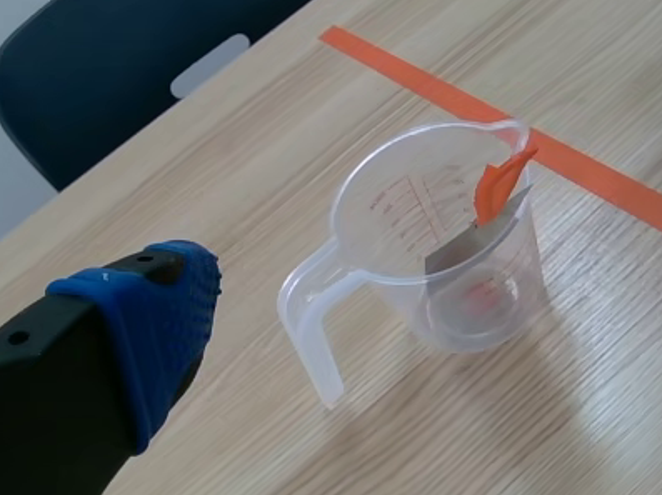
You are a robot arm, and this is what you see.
Q: At what distance from the camera does the surface at column 594, row 215 appear? Round it.
A: 35 centimetres
Q: Out of the surface at column 634, row 262 and the surface at column 304, row 0, which is closer in?
A: the surface at column 634, row 262
Q: how far away is the surface at column 304, row 0 from the surface at column 594, row 215
Round it.
A: 51 centimetres
Q: Length of the straight line joining the surface at column 402, row 492 and the surface at column 102, row 204? Round it.
A: 38 centimetres
Q: Now find how far the surface at column 386, row 260 is from the surface at column 182, row 184. Round it.
A: 26 centimetres
Q: I'm trying to figure out if the surface at column 102, row 204 or the surface at column 386, row 260 is closer to the camera. Which?
A: the surface at column 386, row 260
Q: How far does the camera sit from the surface at column 182, row 184? Round it.
A: 54 centimetres
Q: I want to know how far the surface at column 402, row 492 is from the camera. Round it.
A: 30 centimetres
